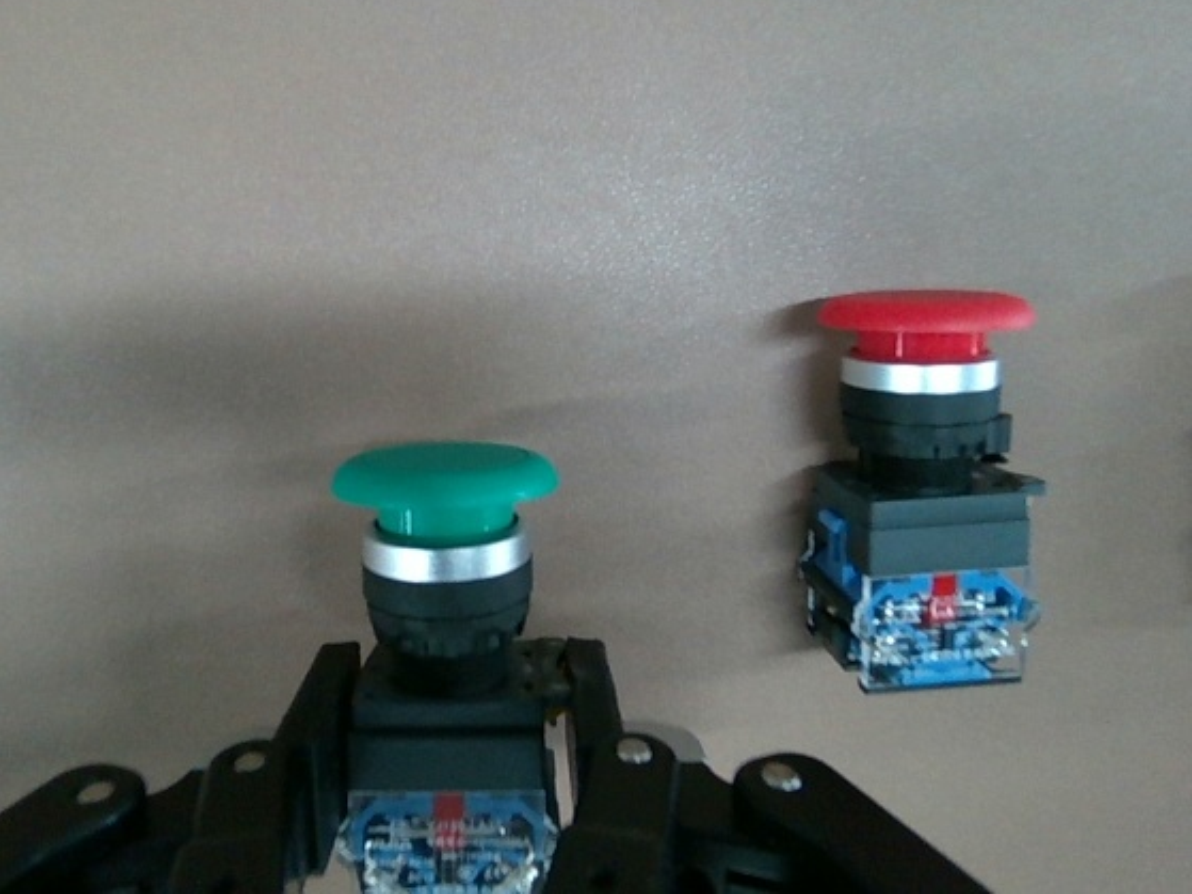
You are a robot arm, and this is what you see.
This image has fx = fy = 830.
Operator: For my lab report, what is the width of the red-capped button located at (920, 327)? Report lengths in cm.
Robot: 1.4cm, roughly.
